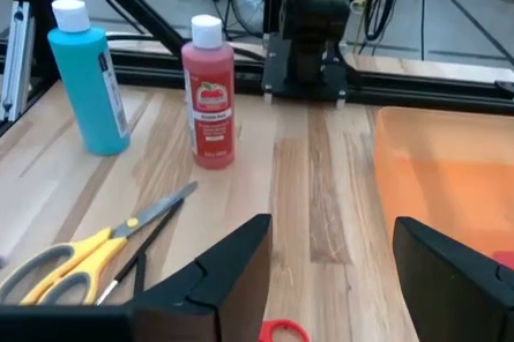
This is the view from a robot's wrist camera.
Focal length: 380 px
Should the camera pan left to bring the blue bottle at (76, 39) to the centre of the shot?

yes

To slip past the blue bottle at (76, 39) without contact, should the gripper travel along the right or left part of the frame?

right

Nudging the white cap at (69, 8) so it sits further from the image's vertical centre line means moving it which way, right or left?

left

